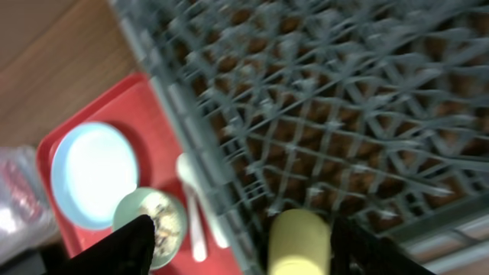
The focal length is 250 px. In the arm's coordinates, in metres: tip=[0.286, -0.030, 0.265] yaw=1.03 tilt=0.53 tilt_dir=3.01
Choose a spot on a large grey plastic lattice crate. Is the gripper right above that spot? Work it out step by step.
Large grey plastic lattice crate: at (323, 95)
Spot straight below the gripper: (286, 171)
Error right in the image ≈ 0.052 m
Error up in the image ≈ 0.107 m
Image right, in the arm's axes = (cos(yaw), sin(yaw)) = (cos(1.03), sin(1.03)) = (0.515, 0.857)
Image up, in the arm's axes = (-sin(yaw), cos(yaw)) = (-0.857, 0.515)
Move = error right × image right + error up × image up = 0.052 × (0.515, 0.857) + 0.107 × (-0.857, 0.515) = (-0.065, 0.100) m
Target = tip + move = (0.286, -0.030) + (-0.065, 0.100) = (0.221, 0.070) m
Length of the move = √((-0.065)² + 0.100²) = 0.119 m
Lined up (within 0.02 m)? 0.119 ≥ 0.02, so no
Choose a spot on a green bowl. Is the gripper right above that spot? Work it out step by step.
Green bowl: at (126, 214)
Spot straight below the gripper: (286, 171)
Error right in the image ≈ -0.254 m
Error up in the image ≈ -0.073 m
Image right, in the arm's axes = (cos(yaw), sin(yaw)) = (cos(1.03), sin(1.03)) = (0.515, 0.857)
Image up, in the arm's axes = (-sin(yaw), cos(yaw)) = (-0.857, 0.515)
Move = error right × image right + error up × image up = -0.254 × (0.515, 0.857) + (-0.073) × (-0.857, 0.515) = (-0.068, -0.255) m
Target = tip + move = (0.286, -0.030) + (-0.068, -0.255) = (0.218, -0.285) m
Length of the move = √((-0.068)² + (-0.255)²) = 0.264 m
Lined up (within 0.02 m)? 0.264 ≥ 0.02, so no
